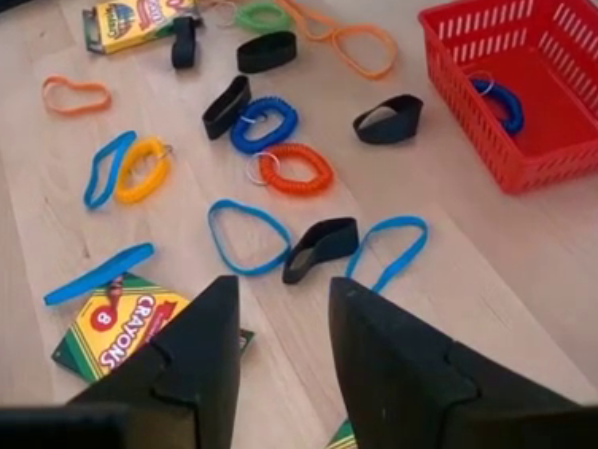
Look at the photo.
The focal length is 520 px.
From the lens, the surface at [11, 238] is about 37 centimeters away.
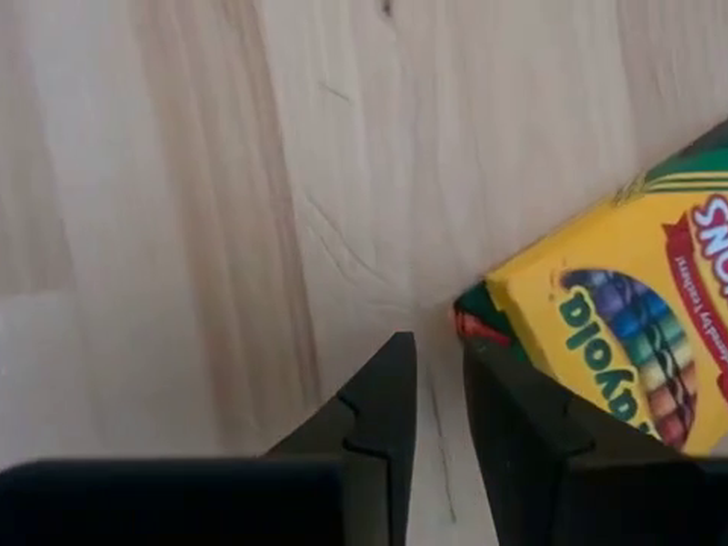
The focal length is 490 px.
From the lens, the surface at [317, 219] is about 11 centimeters away.
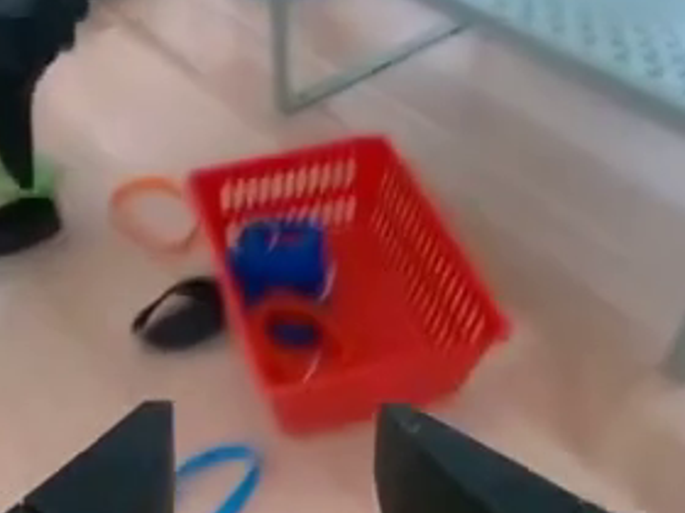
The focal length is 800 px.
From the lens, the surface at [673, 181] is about 52 centimeters away.
